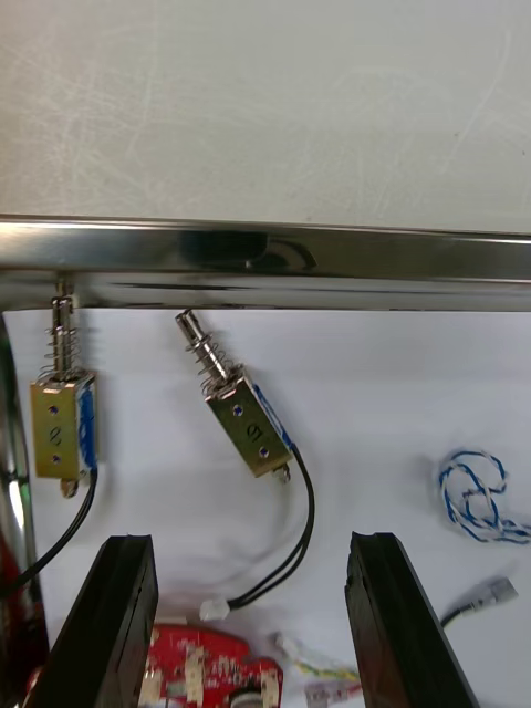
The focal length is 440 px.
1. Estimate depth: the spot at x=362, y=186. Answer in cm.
Roughly 13 cm from the viewpoint.
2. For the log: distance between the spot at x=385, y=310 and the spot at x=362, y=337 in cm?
About 1 cm.
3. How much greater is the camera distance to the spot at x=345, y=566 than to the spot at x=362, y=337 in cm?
2 cm more distance.
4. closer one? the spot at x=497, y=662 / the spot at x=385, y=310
The spot at x=385, y=310 is nearer.
